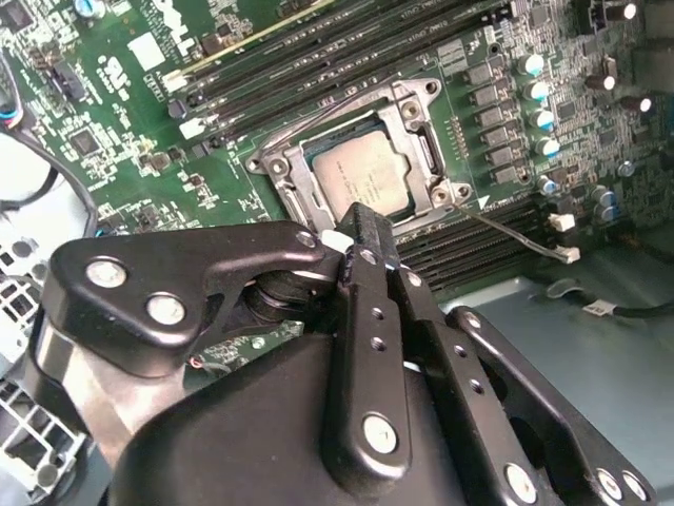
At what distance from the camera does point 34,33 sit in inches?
7.51

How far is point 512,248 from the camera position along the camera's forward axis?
0.238 metres

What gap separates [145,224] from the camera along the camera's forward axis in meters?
0.225

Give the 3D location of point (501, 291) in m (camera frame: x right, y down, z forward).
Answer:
(0.100, 0.024, 0.249)

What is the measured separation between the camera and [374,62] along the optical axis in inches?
7.61

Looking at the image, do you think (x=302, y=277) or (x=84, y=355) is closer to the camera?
(x=84, y=355)

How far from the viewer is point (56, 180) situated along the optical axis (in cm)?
23.5

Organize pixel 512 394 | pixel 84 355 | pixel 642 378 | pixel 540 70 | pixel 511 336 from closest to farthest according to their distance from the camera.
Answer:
pixel 84 355 → pixel 512 394 → pixel 642 378 → pixel 540 70 → pixel 511 336

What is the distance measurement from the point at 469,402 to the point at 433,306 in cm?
4.2

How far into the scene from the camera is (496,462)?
6.6 centimetres

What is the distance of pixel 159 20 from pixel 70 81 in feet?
0.172

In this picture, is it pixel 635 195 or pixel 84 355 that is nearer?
pixel 84 355

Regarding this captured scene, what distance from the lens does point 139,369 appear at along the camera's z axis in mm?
66

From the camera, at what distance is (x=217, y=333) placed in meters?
0.099

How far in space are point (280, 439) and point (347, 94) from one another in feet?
0.576

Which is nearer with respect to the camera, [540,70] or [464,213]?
[540,70]

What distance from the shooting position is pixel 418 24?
0.611ft

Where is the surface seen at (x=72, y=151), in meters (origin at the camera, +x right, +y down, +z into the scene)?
(-0.137, -0.052, 0.215)

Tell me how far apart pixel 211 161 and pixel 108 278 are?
0.161 m

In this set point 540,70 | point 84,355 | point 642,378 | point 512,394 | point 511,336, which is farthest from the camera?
point 511,336

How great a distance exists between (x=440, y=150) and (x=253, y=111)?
9.6cm

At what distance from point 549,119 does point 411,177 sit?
0.232ft

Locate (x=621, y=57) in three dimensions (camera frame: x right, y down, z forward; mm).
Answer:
(135, -91, 195)
